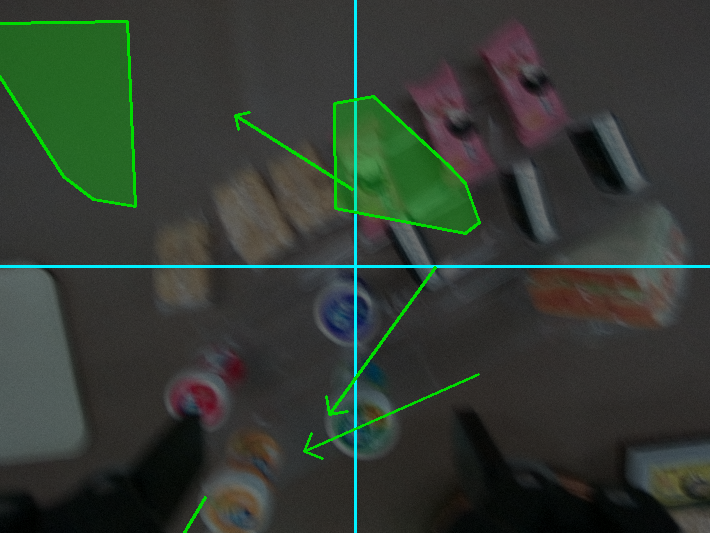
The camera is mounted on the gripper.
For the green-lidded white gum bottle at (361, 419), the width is 5.2 cm.
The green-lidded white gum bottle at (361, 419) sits 34.3 cm from the camera.
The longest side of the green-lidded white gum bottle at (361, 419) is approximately 8.9 cm.
